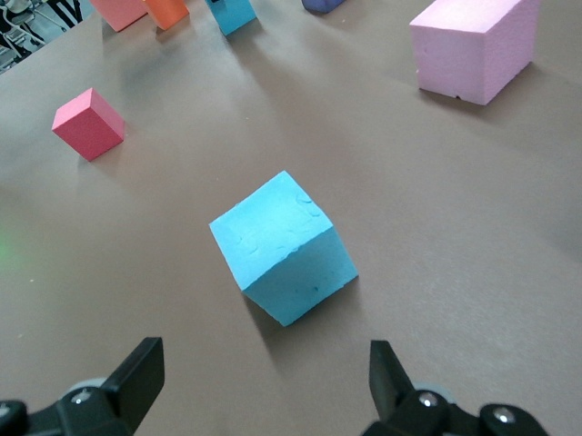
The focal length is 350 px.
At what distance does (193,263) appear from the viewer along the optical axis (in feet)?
0.965

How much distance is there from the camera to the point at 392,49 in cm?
36.4

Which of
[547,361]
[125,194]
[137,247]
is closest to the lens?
[547,361]

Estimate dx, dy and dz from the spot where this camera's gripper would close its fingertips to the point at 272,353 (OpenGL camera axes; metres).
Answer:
(-0.002, -0.025, -0.058)

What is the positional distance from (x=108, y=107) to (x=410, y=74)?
16.00 inches

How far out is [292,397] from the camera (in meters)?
0.201

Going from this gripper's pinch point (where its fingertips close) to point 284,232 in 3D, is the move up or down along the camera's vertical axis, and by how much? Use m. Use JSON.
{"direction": "up", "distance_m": 0.052}

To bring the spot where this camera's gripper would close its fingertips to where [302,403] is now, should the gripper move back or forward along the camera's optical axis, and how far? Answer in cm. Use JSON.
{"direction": "forward", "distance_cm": 3.3}

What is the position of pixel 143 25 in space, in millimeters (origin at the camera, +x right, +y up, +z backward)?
(-332, 429, -772)

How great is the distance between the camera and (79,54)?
847 millimetres

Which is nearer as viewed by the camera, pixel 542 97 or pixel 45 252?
pixel 542 97

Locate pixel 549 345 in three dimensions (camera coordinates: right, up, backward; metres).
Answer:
(0.124, -0.061, -0.169)

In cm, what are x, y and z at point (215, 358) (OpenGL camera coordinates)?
(-5.2, -9.3, -23.5)

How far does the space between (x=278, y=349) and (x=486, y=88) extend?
24.2 centimetres

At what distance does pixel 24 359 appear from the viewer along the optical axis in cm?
30.5

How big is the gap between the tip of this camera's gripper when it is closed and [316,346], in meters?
0.058

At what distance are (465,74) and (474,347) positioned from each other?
0.658 ft

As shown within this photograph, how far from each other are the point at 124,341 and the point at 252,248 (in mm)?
155

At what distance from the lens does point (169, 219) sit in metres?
0.342

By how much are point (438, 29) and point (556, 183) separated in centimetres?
13.7

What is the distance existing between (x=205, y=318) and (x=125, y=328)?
75 mm

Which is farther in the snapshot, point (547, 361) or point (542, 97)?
point (542, 97)

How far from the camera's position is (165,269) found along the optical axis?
30.3 cm

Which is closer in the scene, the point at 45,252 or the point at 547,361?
the point at 547,361

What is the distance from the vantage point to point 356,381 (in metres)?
0.193

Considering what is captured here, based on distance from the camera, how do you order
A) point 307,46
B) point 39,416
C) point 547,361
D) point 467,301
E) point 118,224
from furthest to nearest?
point 307,46 → point 118,224 → point 467,301 → point 547,361 → point 39,416

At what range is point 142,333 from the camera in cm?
27.1
